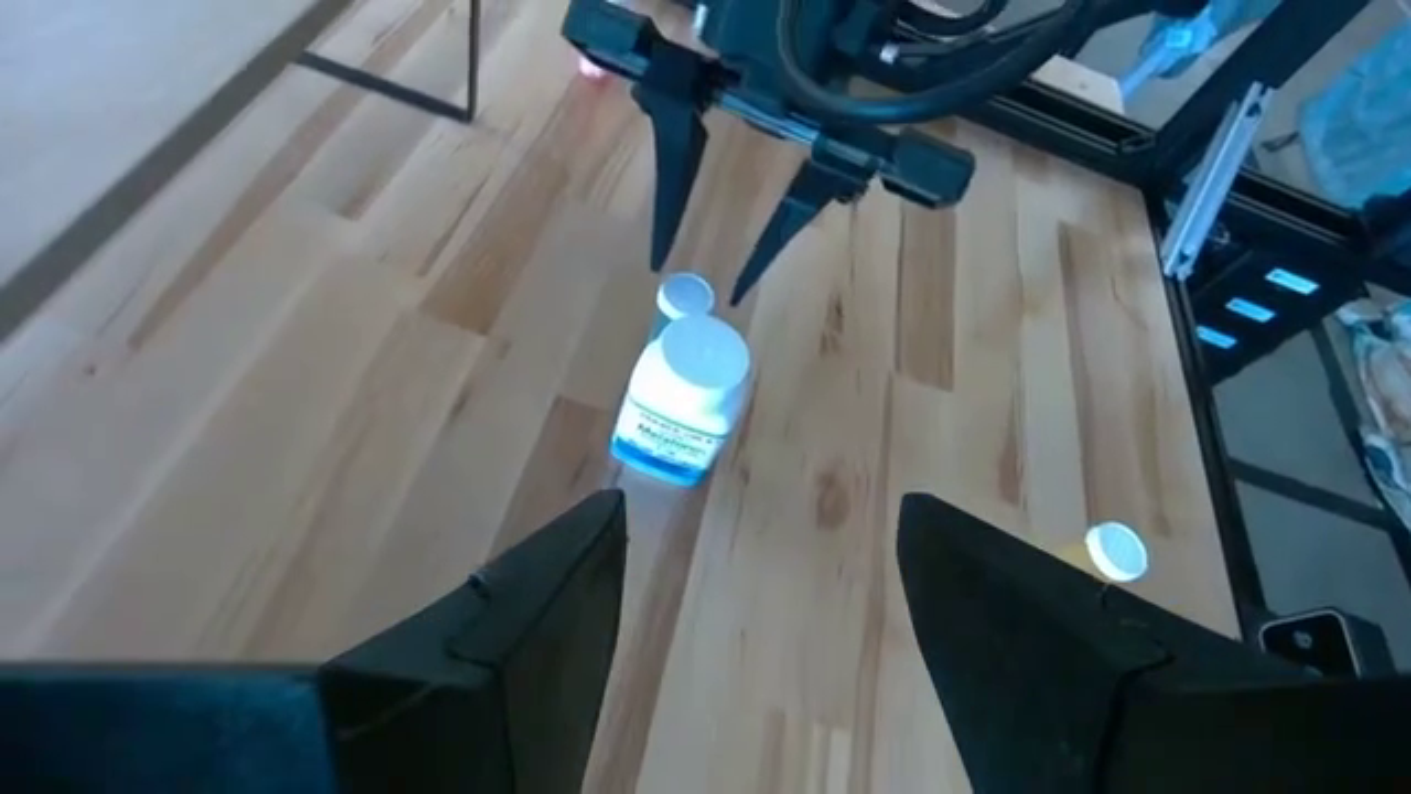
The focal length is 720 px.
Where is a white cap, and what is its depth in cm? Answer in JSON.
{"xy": [1114, 541], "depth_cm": 33.3}
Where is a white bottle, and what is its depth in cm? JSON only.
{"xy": [688, 387], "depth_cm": 28.9}
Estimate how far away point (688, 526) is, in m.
0.35
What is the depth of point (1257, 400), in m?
2.03
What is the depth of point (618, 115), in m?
0.49
